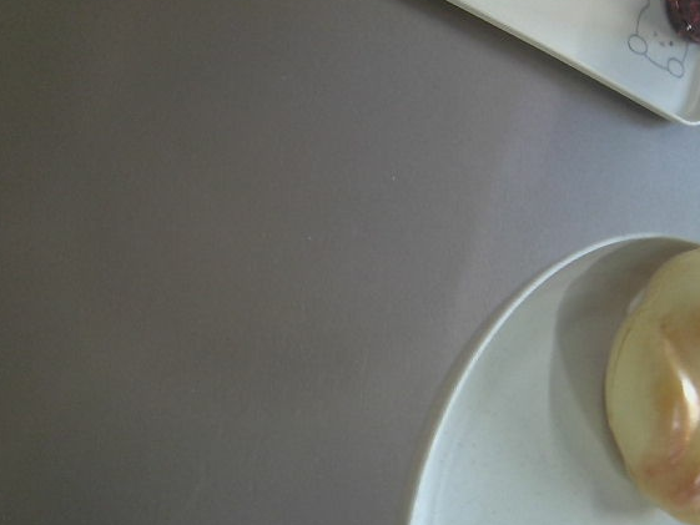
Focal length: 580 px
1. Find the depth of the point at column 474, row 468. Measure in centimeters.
Its depth is about 18.0 centimeters.
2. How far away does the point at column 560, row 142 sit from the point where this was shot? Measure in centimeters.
The point at column 560, row 142 sits about 38.4 centimeters away.
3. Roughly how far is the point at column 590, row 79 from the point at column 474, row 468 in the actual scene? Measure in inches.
About 12.1 inches, straight-line.
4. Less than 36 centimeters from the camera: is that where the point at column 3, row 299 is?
Yes
